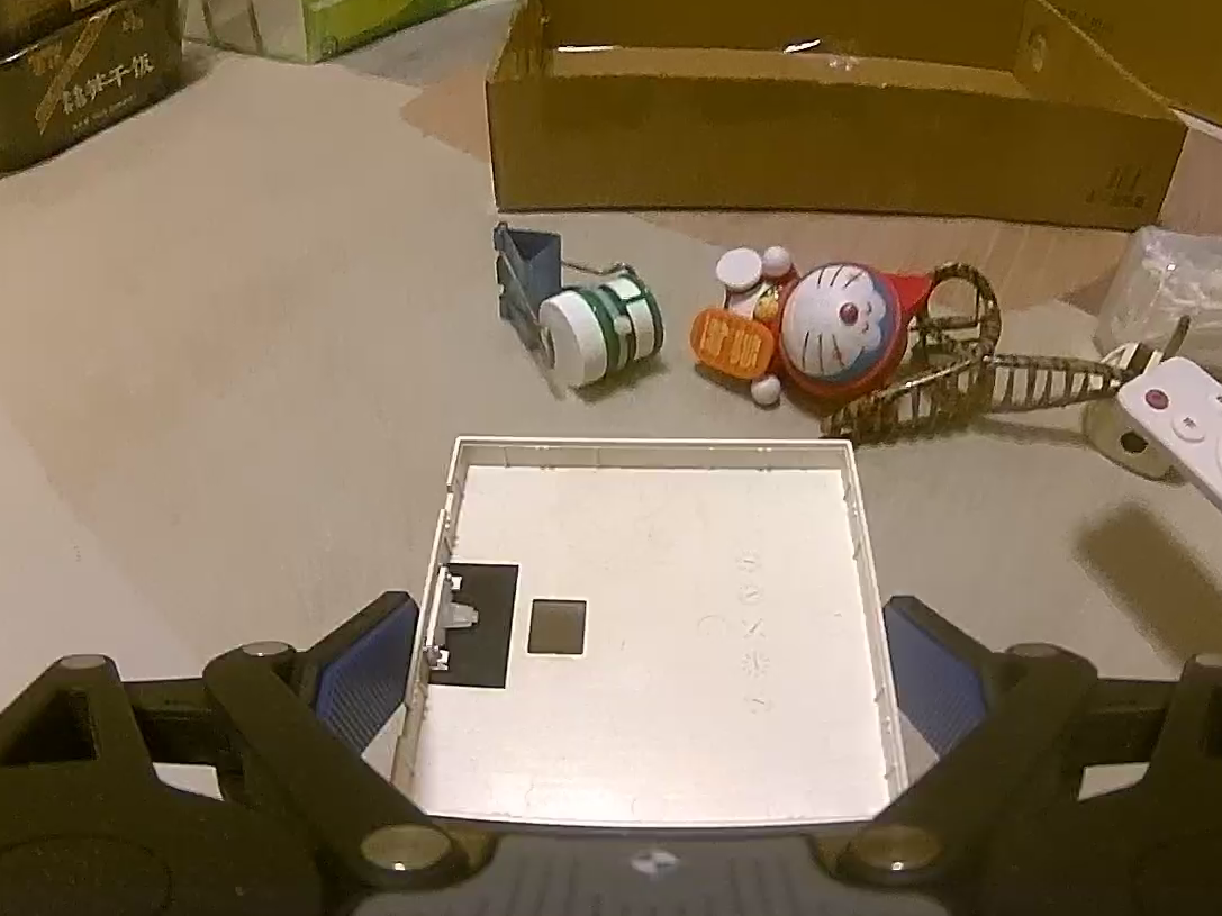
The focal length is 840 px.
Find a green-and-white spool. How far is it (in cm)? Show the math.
Position in the image: (603, 327)
Opposite edges: (549, 347), (658, 308)
Apparent size = √((658 − 549)² + (347 − 308)²) = 116 px
Real size ≈ 3.9 cm
Depth = focal length × real size / apparent size = 840 × 3.9 / 116 = 28.2 cm
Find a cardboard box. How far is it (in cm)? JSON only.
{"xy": [659, 83], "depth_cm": 32.9}
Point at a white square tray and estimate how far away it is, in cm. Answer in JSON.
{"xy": [727, 692], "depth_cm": 14.5}
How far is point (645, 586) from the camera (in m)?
0.161
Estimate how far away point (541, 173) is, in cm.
35.8
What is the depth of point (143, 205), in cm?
39.2
